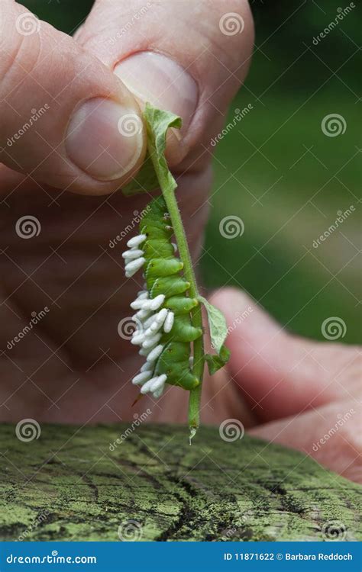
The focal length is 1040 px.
What's the physical length of the leaf stem at (192, 280) in cm? Digits only. -> 5.7
